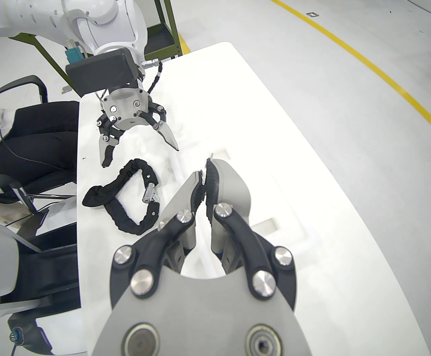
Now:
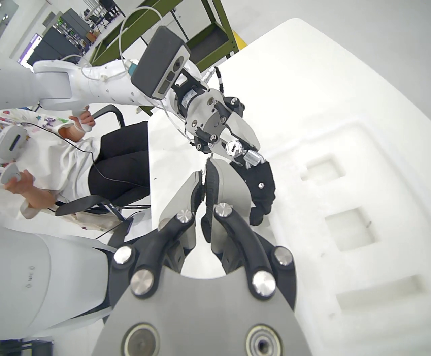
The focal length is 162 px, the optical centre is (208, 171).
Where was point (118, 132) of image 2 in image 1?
[38, 108]
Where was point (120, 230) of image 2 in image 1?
[30, 223]
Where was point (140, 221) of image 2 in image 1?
[58, 212]
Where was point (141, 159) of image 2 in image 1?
[66, 139]
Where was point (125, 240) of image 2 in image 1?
[37, 233]
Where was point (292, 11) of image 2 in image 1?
[233, 36]
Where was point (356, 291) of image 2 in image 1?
hidden
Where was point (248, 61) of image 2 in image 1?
[188, 66]
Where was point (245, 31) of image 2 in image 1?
[191, 41]
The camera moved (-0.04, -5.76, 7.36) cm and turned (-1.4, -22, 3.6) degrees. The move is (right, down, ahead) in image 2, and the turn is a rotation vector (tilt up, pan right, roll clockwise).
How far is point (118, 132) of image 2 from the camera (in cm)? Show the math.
Match in image 1: (38, 108)
Lens distortion: too large to triangulate
Depth ~ 75.2 cm
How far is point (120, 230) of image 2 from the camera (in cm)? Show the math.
Match in image 1: (30, 223)
Lens distortion: too large to triangulate
Depth ~ 83.7 cm
